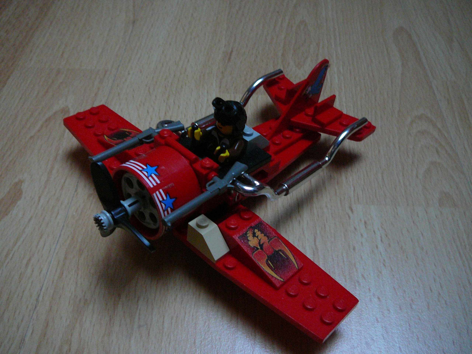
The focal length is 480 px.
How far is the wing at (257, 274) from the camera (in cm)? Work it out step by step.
Edges: (194, 219), (336, 328)
Physical size ≈ 6.9 cm
Size in the image = √((336 - 194)² + (328 - 219)²) = 179 px
Depth = focal length · physical size / size in the image = 480 · 6.9 / 179 = 18.5 cm
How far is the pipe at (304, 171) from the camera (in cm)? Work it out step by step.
Edges: (229, 185), (367, 120)
Physical size ≈ 6.9 cm
Size in the image = √((367 - 229)² + (185 - 120)²) = 153 px
Depth = focal length · physical size / size in the image = 480 · 6.9 / 153 = 21.6 cm
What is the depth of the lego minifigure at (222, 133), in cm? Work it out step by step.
Edges: (218, 97), (218, 162)
Physical size ≈ 2.7 cm
Size in the image = 162 - 97 = 65 px
Depth = focal length · physical size / size in the image = 480 · 2.7 / 65 = 19.9 cm
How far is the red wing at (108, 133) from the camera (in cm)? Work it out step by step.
Edges: (63, 119), (152, 147)
Physical size ≈ 4.4 cm
Size in the image = √((152 - 63)² + (147 - 119)²) = 93 px
Depth = focal length · physical size / size in the image = 480 · 4.4 / 93 = 22.7 cm
